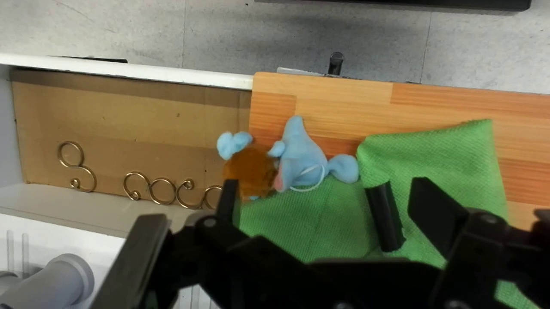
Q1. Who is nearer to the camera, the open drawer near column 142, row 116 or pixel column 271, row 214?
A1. pixel column 271, row 214

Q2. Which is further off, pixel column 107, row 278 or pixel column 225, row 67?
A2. pixel column 225, row 67

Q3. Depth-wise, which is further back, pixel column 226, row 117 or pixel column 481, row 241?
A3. pixel column 226, row 117

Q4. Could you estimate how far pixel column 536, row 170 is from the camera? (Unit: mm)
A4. ~233 mm

